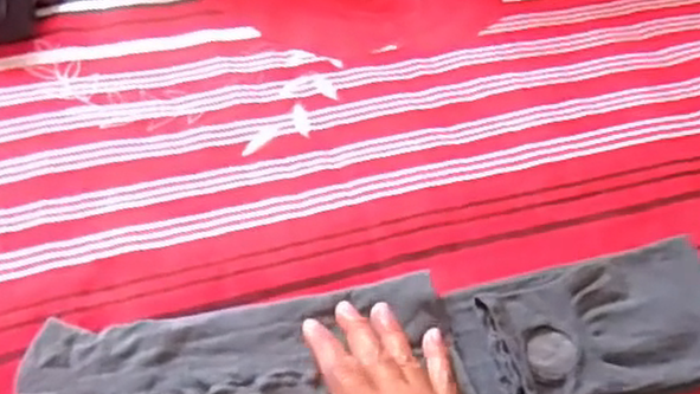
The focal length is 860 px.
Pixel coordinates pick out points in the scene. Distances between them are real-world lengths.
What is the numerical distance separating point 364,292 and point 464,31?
30.2 cm

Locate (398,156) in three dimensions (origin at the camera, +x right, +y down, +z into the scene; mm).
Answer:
(38, -32, 660)

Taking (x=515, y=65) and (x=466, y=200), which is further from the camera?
(x=515, y=65)

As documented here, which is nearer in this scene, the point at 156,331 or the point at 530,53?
the point at 156,331

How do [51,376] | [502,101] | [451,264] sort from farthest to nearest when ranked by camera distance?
[502,101]
[451,264]
[51,376]

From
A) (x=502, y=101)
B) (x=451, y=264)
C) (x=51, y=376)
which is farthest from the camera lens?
(x=502, y=101)

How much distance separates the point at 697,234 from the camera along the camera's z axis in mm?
619

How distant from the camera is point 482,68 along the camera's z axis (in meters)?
0.732

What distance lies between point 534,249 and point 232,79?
28.6 centimetres

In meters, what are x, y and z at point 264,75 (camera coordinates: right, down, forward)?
(-0.070, -0.103, 0.724)

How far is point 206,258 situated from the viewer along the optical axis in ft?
1.935

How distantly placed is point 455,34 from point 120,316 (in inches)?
15.05

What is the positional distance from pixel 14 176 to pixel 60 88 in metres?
0.096

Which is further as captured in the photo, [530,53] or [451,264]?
[530,53]

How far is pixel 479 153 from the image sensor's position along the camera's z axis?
66.0cm

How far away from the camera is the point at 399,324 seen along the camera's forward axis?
556 mm

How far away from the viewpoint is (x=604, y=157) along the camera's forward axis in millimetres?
652

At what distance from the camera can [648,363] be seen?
0.562m

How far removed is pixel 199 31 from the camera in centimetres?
74.9

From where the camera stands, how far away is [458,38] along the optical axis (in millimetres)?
761

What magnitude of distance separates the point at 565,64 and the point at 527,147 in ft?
0.383

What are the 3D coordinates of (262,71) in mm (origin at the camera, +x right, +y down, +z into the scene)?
(-72, -107, 725)

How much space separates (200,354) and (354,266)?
12.0 cm
